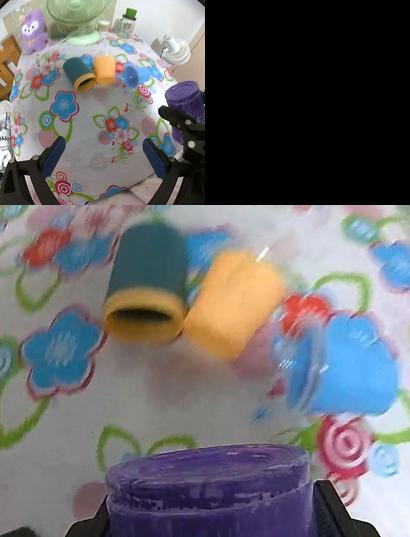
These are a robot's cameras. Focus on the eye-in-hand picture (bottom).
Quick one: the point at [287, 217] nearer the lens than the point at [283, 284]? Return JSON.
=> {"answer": false}
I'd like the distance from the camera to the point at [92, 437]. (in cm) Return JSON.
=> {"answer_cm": 28.5}
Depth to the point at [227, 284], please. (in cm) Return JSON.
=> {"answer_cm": 28.0}
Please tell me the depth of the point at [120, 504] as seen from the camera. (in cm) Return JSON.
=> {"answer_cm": 7.9}
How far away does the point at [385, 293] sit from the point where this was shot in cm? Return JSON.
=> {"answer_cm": 35.6}
